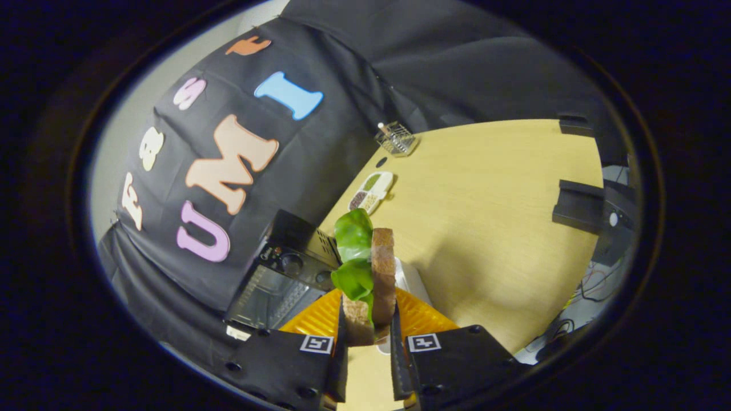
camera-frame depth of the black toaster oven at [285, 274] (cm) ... 28.6
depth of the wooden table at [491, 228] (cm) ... 20.6
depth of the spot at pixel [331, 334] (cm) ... 7.3
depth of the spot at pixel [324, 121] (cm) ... 64.9
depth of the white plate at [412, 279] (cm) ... 22.3
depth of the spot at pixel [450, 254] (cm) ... 23.6
